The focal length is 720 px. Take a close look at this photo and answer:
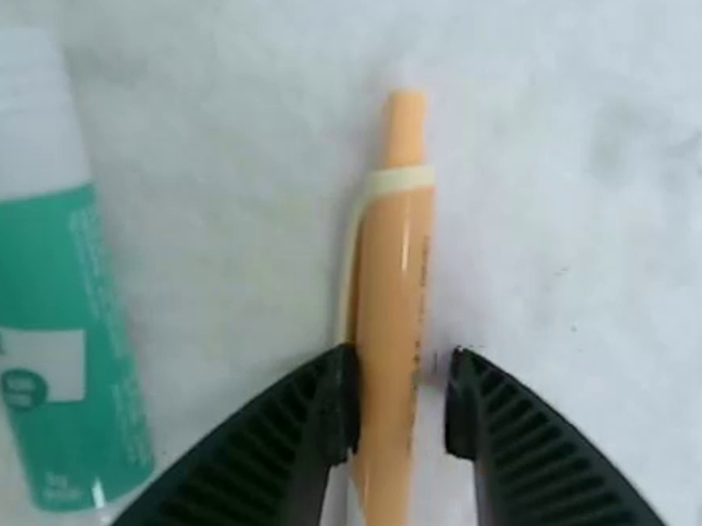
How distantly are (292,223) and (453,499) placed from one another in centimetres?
6.5

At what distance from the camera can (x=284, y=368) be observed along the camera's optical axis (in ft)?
0.45

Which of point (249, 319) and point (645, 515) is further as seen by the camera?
point (249, 319)

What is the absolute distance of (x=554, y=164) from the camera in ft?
0.41

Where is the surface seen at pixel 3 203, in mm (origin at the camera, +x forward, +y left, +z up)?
(115, 52, 9)

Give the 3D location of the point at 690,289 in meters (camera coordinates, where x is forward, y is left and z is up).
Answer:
(0.127, -0.061, -0.005)

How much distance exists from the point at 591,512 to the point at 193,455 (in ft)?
0.18

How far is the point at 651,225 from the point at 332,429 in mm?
66

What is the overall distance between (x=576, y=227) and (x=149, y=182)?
76mm

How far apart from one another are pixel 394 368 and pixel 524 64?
0.06 metres

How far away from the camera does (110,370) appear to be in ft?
0.41

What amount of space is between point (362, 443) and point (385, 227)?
0.04 meters

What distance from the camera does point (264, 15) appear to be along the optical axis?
12.3 cm

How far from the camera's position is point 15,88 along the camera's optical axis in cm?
11.4

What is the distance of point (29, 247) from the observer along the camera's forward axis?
11.6cm

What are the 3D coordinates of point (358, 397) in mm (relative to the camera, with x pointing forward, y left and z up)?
(126, -1, -24)

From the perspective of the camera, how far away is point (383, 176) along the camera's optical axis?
12.5cm

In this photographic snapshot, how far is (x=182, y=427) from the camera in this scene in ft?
0.47

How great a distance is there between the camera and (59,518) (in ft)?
0.49

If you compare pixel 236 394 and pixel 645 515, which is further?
pixel 236 394
